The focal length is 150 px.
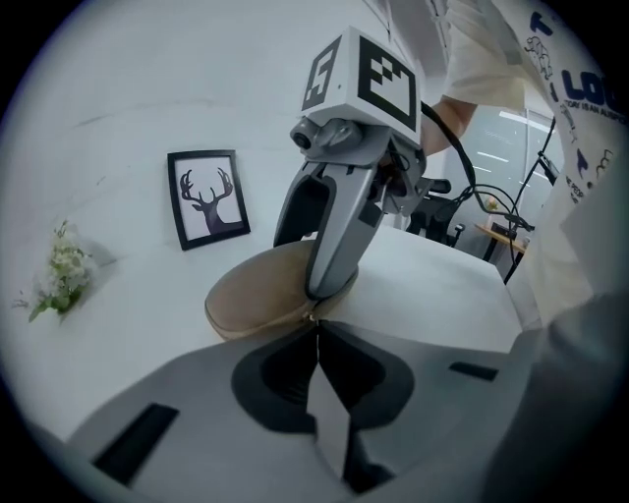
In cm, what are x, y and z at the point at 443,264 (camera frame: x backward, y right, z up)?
(-24.3, 25.7, -2.7)

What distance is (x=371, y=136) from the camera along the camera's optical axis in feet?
0.224

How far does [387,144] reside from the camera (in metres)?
0.067

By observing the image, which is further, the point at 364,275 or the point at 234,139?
the point at 234,139

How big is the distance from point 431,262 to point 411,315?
0.174m

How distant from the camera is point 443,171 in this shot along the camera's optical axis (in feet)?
4.975

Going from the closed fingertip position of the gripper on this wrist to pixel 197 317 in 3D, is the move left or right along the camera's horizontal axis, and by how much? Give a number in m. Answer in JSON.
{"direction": "left", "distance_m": 0.133}

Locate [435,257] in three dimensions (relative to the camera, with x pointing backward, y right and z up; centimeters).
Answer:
(-27.0, 26.1, -1.4)

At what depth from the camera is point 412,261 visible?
253 millimetres

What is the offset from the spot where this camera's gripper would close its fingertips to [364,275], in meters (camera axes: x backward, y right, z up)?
(-0.102, 0.064, 0.017)

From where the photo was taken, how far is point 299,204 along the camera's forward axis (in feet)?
0.512

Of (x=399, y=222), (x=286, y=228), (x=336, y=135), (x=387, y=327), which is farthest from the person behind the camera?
(x=399, y=222)

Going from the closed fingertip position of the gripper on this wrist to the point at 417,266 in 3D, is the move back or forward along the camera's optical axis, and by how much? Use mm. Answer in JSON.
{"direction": "forward", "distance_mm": 127}

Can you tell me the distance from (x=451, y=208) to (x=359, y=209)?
1764 millimetres

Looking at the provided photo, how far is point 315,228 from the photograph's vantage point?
17.6 centimetres

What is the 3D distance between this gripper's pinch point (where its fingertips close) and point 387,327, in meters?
0.070

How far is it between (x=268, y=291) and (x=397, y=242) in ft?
1.133

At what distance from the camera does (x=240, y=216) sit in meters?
0.317

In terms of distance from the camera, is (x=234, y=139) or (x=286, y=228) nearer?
(x=286, y=228)

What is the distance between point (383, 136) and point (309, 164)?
0.282ft

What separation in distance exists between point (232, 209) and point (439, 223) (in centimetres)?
183.3

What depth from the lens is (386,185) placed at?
95 mm

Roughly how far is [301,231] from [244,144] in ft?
1.058

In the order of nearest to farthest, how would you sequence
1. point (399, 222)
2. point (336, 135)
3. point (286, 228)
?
point (336, 135), point (286, 228), point (399, 222)

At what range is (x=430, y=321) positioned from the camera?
13.0 cm

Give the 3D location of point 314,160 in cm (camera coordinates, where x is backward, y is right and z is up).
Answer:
(-12.2, -0.2, 8.2)

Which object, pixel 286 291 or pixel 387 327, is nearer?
pixel 286 291
